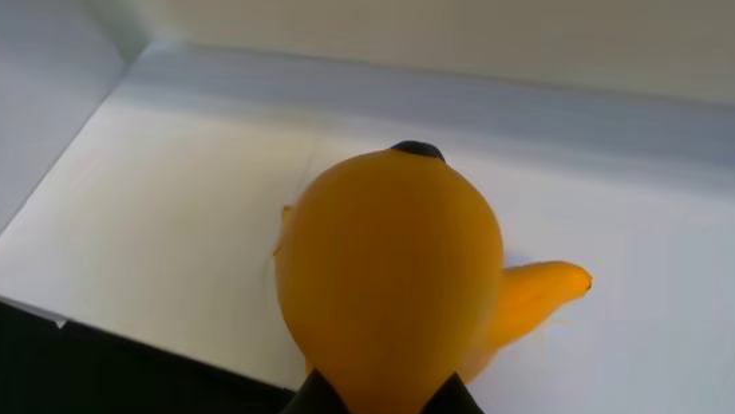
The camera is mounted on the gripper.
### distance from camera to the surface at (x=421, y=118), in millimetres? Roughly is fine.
Roughly 252 mm.

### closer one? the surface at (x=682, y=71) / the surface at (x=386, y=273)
The surface at (x=386, y=273).

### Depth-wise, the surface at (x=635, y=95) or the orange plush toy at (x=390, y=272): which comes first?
The orange plush toy at (x=390, y=272).

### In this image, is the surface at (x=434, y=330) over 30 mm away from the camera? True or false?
True.

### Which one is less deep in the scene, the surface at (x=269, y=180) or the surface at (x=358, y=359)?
The surface at (x=358, y=359).

